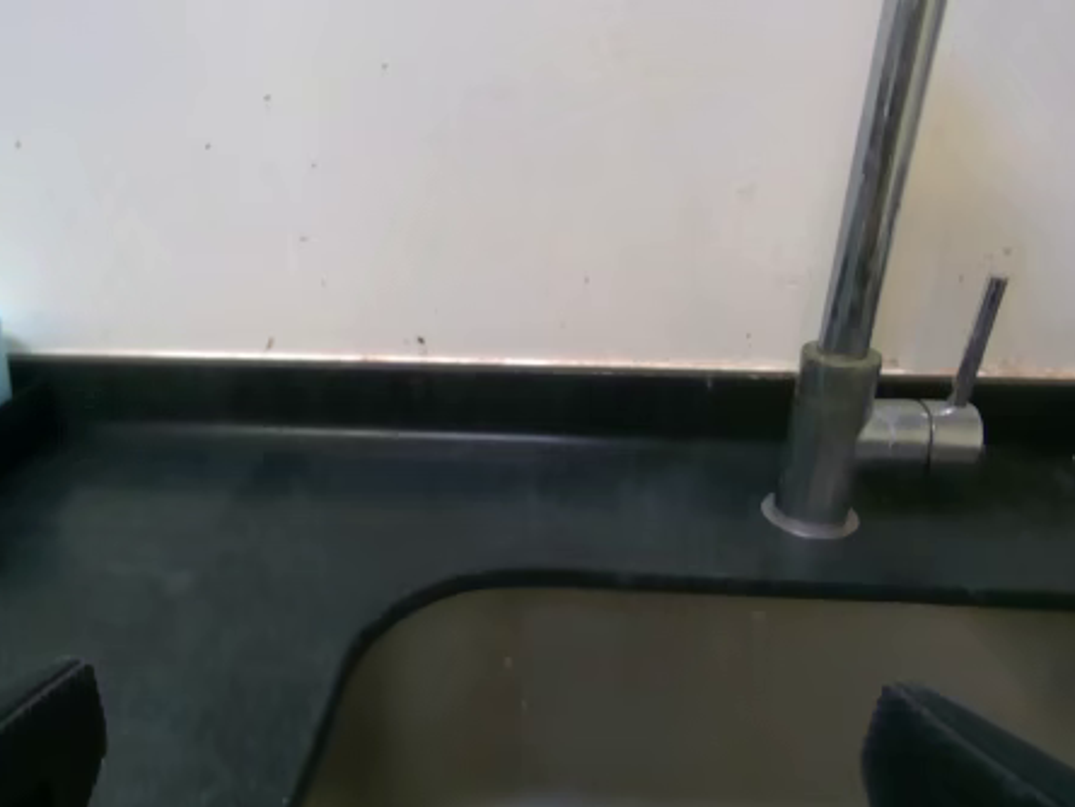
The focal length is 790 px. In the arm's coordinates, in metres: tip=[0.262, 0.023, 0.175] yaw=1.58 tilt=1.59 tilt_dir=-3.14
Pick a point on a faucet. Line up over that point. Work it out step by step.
Faucet: at (858, 315)
Where the gripper would land: below the picture
Offset right in the picture ~ 0.163 m
Offset up in the picture ~ 0.278 m
Picture right, in the arm's axes = (cos(yaw), sin(yaw)) = (cos(1.58), sin(1.58)) = (-0.009, 1.000)
Picture up, in the arm's axes = (-sin(yaw), cos(yaw)) = (-1.000, -0.009)
Move = offset right * picture right + offset up * picture up = 0.163 * (-0.009, 1.000) + 0.278 * (-1.000, -0.009) = (-0.279, 0.160) m
Target = tip + move = (0.262, 0.023) + (-0.279, 0.160) = (-0.017, 0.183) m
Distance to move = sqrt((-0.279)**2 + 0.160**2) = 0.322 m
Lined up before moving (within 0.02 m)? 0.322 >= 0.02, so no
